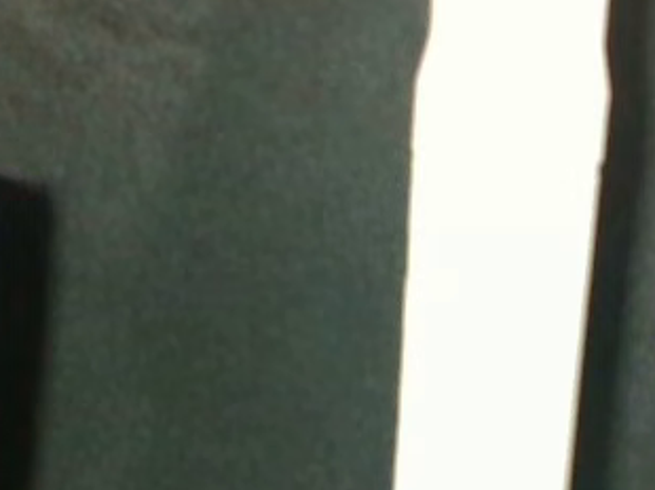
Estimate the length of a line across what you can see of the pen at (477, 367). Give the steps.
Physical size: about 1.6 cm
Endpoints: (403, 364), (580, 373)
Size in pixels = sqrt((580 - 403)^2 + (373 - 364)^2) = 177 px
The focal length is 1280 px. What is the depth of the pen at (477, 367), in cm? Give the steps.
Depth = focal length * physical size / size in pixels = 1280 * 1.6 / 177 = 11.6 cm
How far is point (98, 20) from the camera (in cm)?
12.0
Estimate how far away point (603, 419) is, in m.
0.129
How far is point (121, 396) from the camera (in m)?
0.131
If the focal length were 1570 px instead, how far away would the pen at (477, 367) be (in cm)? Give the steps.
Depth = focal length * physical size / size in pixels = 1570 * 1.6 / 177 = 14.2 cm
